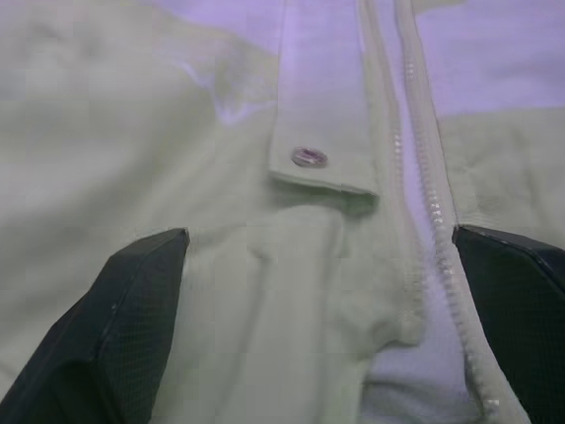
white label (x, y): can't see any white label
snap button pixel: (308, 156)
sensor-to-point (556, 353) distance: 6.6 centimeters
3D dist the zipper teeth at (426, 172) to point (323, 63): 7.3 centimeters
